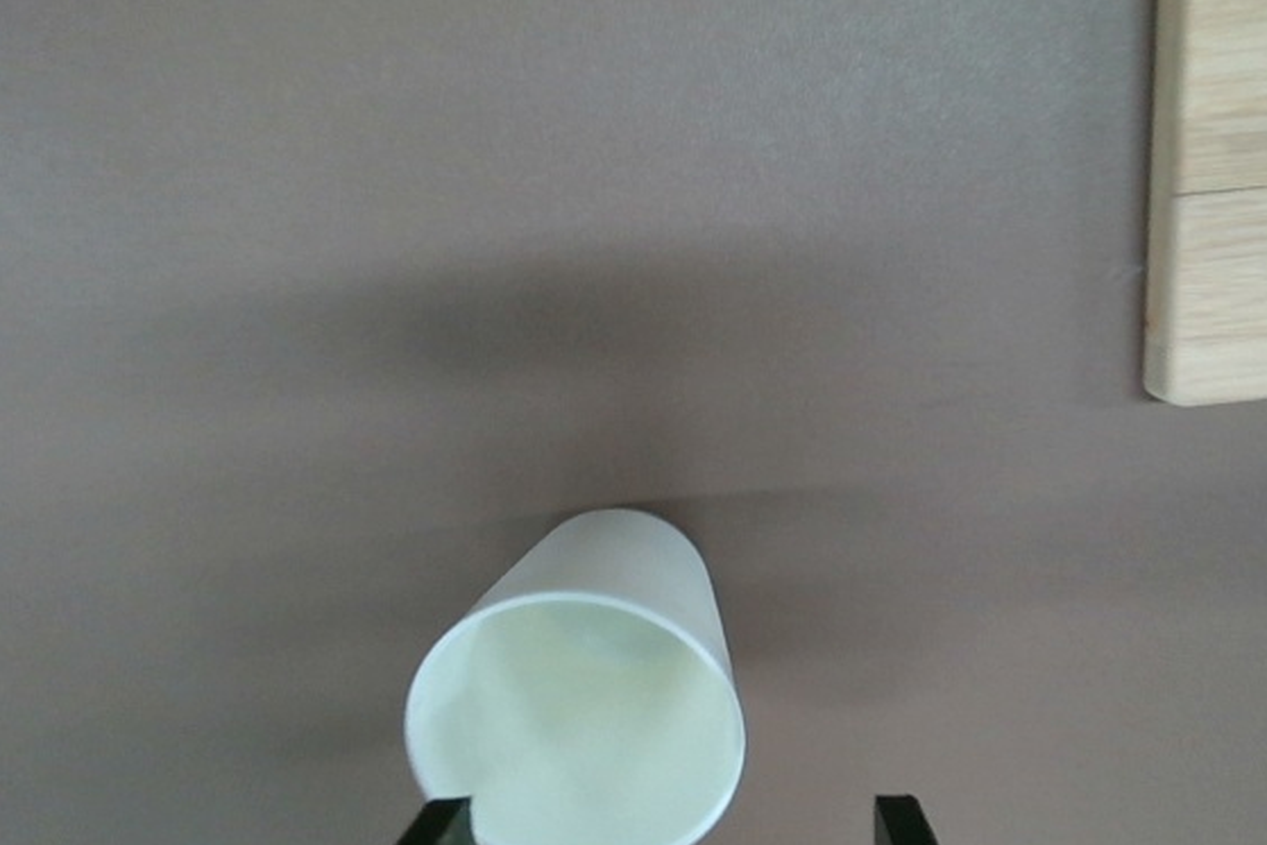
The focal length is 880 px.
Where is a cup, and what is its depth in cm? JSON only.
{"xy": [590, 741], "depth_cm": 23.1}
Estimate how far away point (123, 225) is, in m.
0.233
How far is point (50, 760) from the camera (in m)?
0.290
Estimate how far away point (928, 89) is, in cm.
22.2
